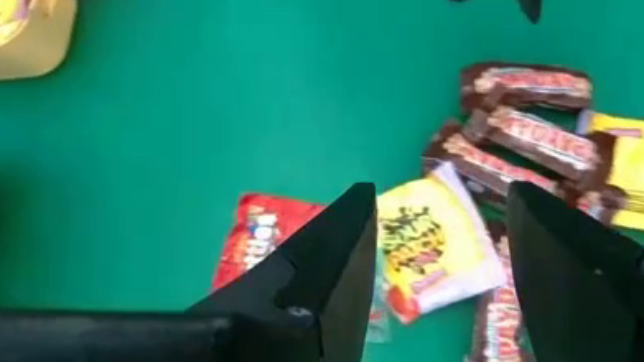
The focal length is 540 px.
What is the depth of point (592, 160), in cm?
33.6
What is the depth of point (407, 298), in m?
0.321
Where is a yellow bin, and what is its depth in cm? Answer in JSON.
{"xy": [23, 58], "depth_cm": 39.5}
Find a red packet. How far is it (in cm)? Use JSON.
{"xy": [272, 216], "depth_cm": 36.1}
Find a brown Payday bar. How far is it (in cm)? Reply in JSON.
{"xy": [550, 86], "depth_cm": 35.8}
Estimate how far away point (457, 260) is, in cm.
31.9
